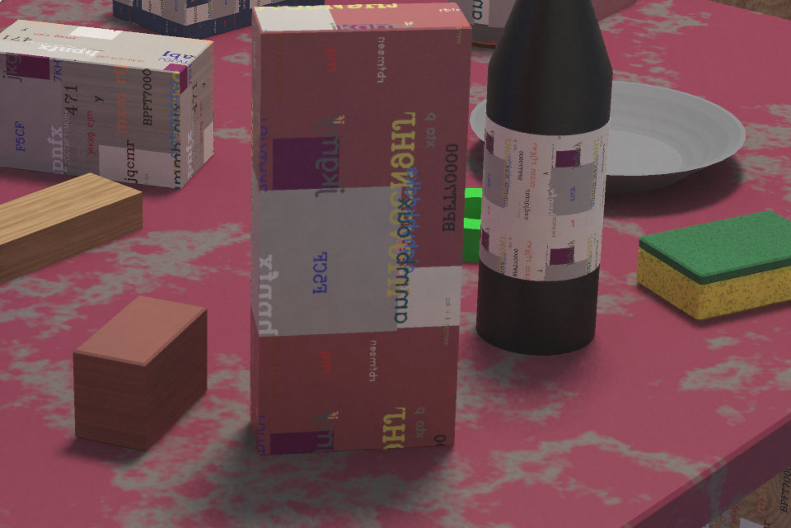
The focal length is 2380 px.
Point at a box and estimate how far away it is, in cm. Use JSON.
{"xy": [105, 103], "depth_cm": 134.8}
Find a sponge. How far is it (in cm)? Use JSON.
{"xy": [719, 265], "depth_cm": 121.3}
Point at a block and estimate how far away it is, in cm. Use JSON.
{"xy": [140, 373], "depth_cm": 105.2}
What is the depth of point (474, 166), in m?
1.41
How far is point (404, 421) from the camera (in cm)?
107.3
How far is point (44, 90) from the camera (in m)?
1.35
